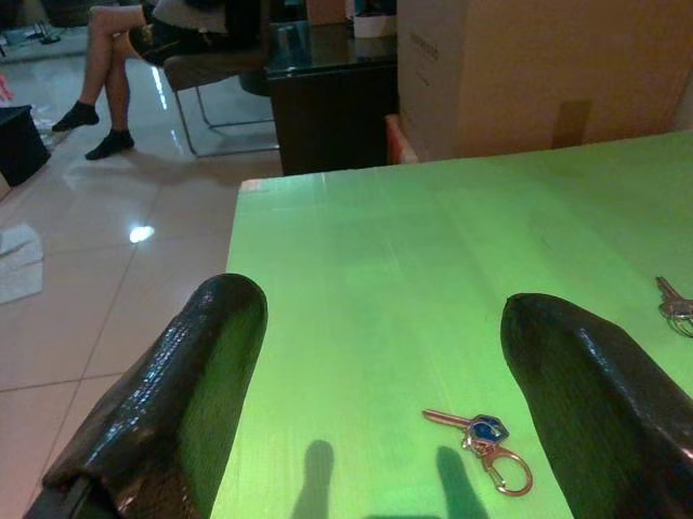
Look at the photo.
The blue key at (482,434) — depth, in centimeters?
about 25.3 cm
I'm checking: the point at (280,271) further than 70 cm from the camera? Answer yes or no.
no
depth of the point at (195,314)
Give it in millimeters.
about 78 mm
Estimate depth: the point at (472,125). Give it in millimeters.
about 571 mm
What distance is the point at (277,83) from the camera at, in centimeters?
about 86.8 cm
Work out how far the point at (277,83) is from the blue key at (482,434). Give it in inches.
about 31.3 in
